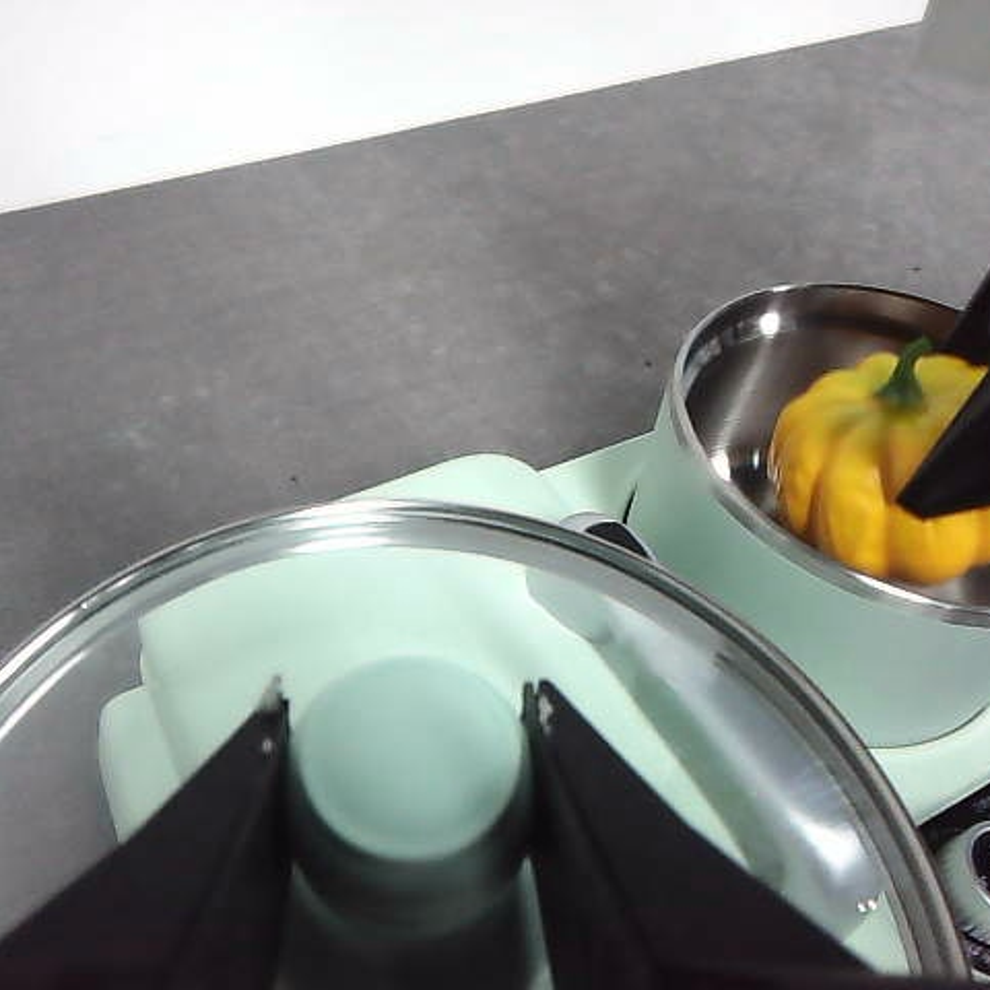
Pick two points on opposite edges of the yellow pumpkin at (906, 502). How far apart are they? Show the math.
True size: about 8.0 cm
Edges: (852, 367), (938, 579)
Apparent size = sqrt((938 - 852)^2 + (579 - 367)^2) = 229 px
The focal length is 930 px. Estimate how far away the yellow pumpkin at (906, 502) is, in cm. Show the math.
Depth = focal length * true size / apparent size = 930 * 8.0 / 229 = 32.5 cm
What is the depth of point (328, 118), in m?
0.674
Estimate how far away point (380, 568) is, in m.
0.186
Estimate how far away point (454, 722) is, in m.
0.110
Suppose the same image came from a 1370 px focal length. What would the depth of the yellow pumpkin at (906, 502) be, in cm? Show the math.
Depth = focal length * true size / apparent size = 1370 * 8.0 / 229 = 47.9 cm
